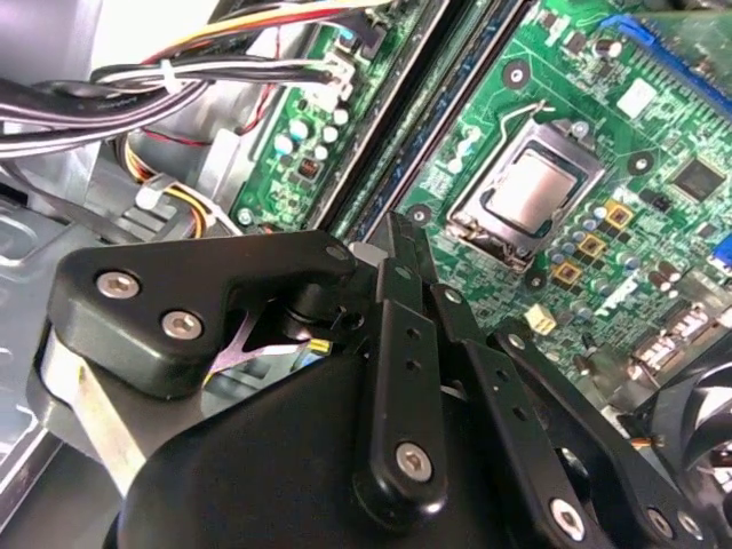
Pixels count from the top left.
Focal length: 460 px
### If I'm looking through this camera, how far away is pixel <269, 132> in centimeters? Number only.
21.4

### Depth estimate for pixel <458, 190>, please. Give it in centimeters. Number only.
21.8

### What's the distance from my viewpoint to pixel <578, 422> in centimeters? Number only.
10.1

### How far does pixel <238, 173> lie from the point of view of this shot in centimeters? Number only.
22.2

